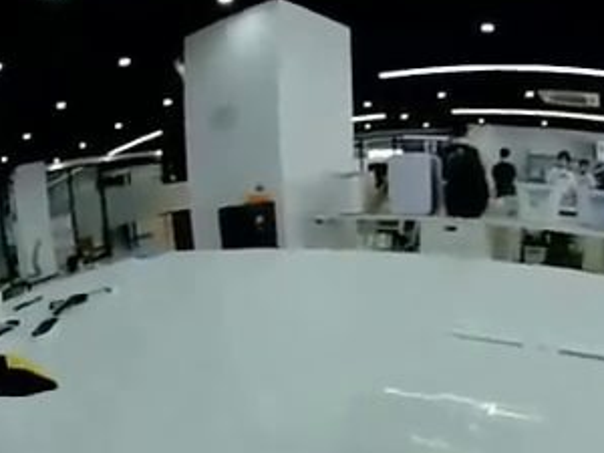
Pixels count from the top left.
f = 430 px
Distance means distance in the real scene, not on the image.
Any idea how far point (526, 63) is from point (35, 270)? Roughly is fine. -> approx. 719 cm
If you stretched a string from the white pillar @ (262, 135) straight to point (401, 127), how long would it be? Roughly is fine. -> approx. 384 cm
What's the z-distance of the white pillar @ (262, 135) from the camera? Roughly is fine. -> approx. 296 cm
Tell me which of point (230, 242) and point (600, 131) is more distant from the lens. -> point (600, 131)
Checking: how far is point (429, 415) from point (343, 51)? Roughly is fine. -> approx. 363 cm
